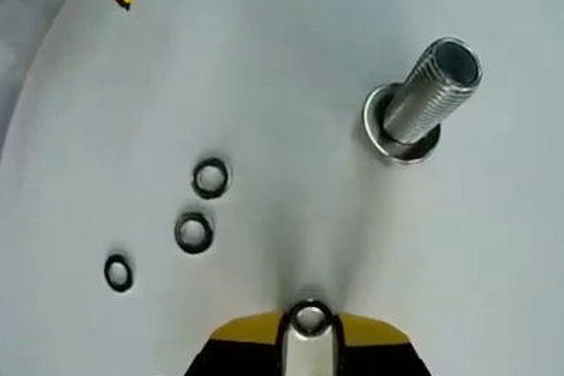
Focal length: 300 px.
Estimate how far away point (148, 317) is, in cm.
12.1
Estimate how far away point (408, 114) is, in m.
0.097
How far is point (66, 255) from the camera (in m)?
0.126
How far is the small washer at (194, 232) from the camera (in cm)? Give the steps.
True size ~ 1.8 cm
Endpoints: (194, 213), (194, 254)
Size in pixels = 254 - 213 = 41 px
Distance from the camera = focal length * true size / size in pixels = 300 * 1.8 / 41 = 13.2 cm
